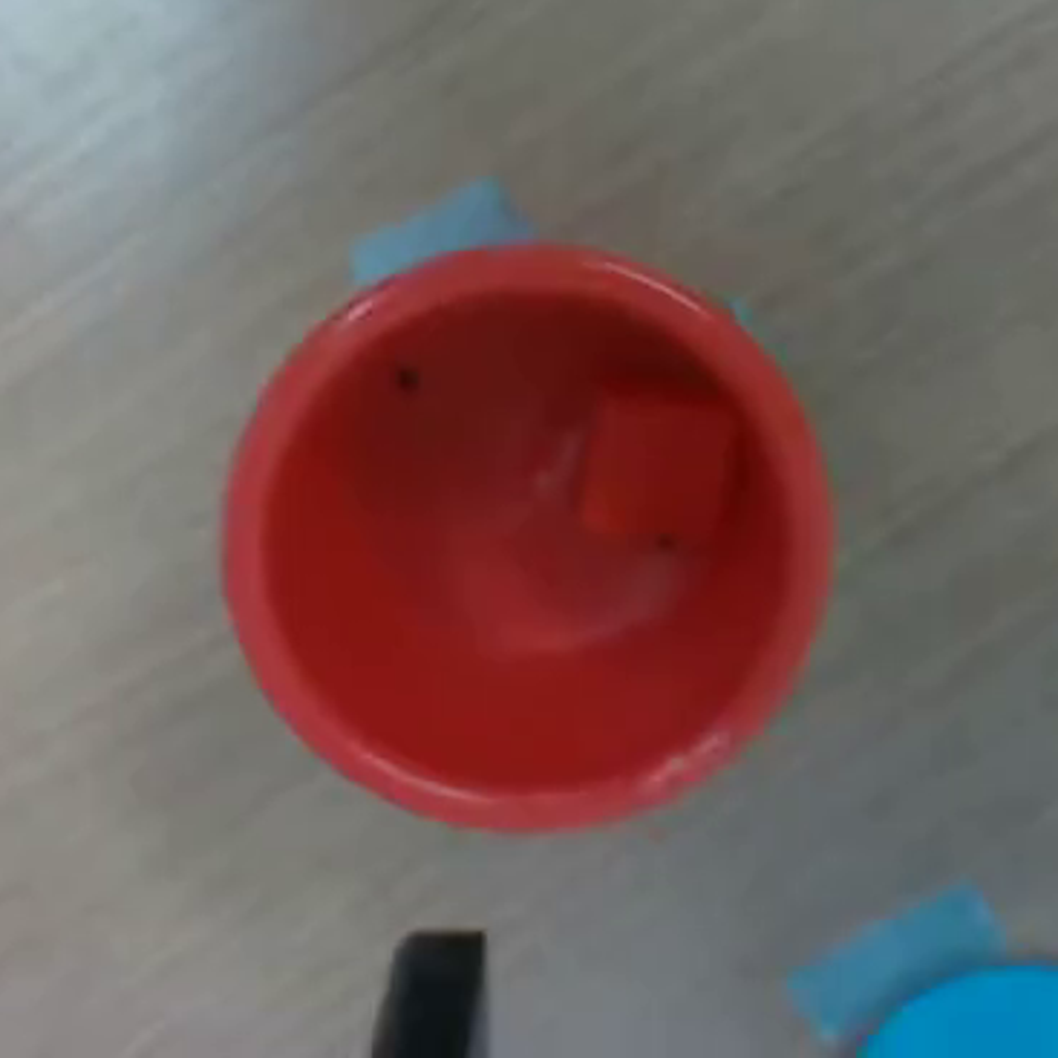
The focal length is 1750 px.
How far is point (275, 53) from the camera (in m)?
0.33
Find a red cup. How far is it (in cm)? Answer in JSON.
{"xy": [529, 534], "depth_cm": 34.5}
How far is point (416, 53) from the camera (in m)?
0.33
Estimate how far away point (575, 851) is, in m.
0.36
